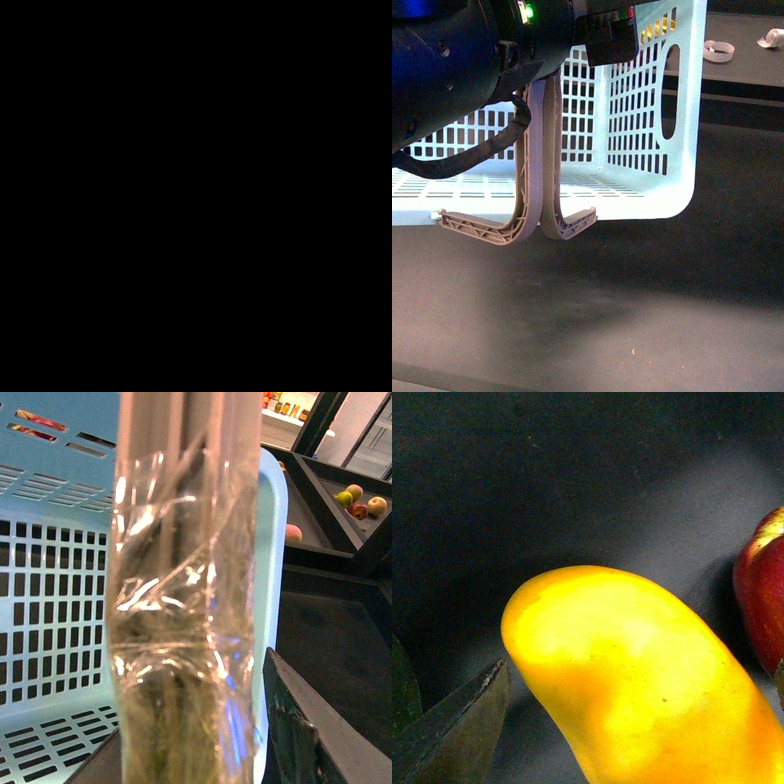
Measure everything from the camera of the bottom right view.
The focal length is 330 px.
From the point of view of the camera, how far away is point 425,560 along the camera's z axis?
155mm

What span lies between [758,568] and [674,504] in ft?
0.20

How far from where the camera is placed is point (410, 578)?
15.4cm

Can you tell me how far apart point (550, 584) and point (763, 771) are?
0.276 feet

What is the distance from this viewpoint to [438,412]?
165 millimetres

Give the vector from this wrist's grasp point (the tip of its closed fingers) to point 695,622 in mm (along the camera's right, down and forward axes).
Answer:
(20, -12, 4)

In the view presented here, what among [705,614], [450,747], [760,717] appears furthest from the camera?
[705,614]

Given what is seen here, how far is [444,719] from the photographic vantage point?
7.3cm

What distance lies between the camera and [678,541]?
0.16m

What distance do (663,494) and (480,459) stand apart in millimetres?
92

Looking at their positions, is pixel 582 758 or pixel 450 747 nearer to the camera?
pixel 450 747

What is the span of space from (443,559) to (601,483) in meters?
0.09

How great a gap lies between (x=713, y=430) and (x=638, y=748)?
15.9 centimetres

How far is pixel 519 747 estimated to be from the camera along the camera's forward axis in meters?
0.14

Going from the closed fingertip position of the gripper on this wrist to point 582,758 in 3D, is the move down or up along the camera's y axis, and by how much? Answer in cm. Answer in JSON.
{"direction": "down", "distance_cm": 2.7}

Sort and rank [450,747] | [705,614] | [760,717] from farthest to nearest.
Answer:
[705,614] → [760,717] → [450,747]

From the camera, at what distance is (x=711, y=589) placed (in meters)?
0.15

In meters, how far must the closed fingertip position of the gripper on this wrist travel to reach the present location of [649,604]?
0.02

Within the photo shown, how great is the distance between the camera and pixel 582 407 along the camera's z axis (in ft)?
0.55

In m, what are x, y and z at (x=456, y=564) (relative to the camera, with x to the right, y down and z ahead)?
(-0.061, -0.011, 0.156)

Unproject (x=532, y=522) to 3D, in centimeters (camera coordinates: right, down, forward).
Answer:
(-2.7, -3.2, 16.0)

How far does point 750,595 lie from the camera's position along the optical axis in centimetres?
11.7

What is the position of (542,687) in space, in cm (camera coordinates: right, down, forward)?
(-1.4, 3.0, 10.0)

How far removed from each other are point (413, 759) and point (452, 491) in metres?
0.13

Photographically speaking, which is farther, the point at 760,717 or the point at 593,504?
the point at 593,504

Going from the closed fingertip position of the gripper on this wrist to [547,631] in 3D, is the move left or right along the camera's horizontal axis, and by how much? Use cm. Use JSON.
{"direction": "left", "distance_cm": 2.7}

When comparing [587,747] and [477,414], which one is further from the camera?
[477,414]
